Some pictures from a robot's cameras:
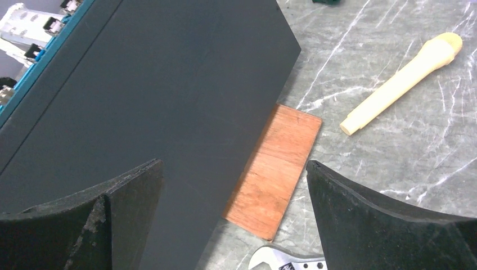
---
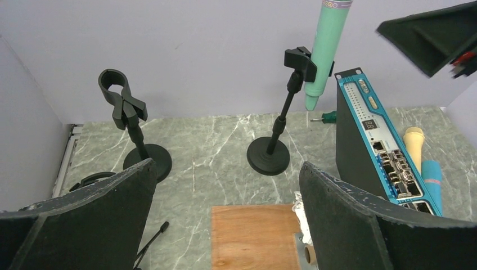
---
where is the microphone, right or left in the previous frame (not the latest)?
right
